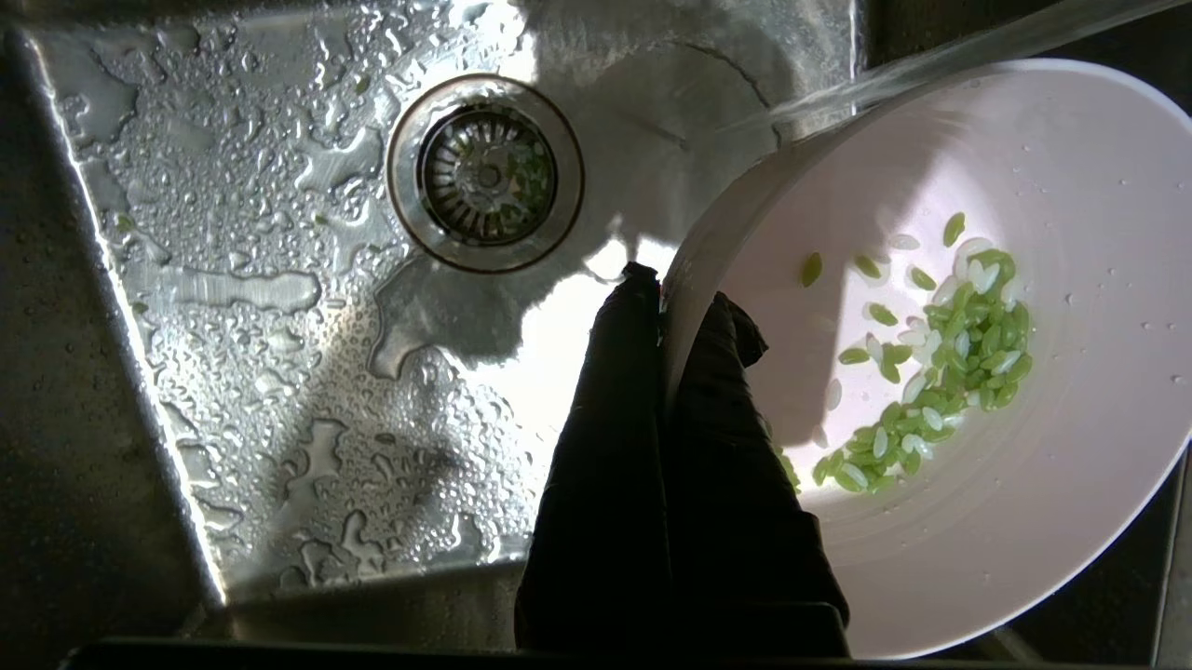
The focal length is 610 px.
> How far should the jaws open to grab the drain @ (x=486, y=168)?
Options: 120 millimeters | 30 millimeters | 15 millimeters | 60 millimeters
120 millimeters
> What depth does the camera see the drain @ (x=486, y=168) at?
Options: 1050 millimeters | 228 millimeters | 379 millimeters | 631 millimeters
379 millimeters
